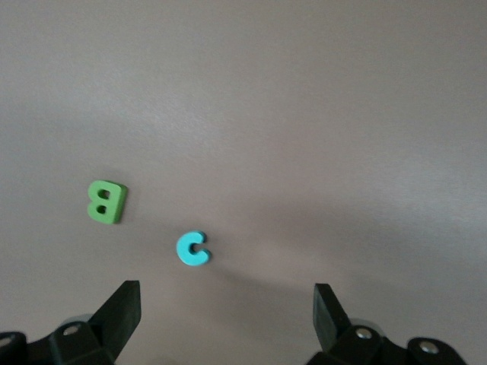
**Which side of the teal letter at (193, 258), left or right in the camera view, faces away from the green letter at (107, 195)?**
right

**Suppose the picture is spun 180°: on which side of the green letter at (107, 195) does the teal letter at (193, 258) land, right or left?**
left

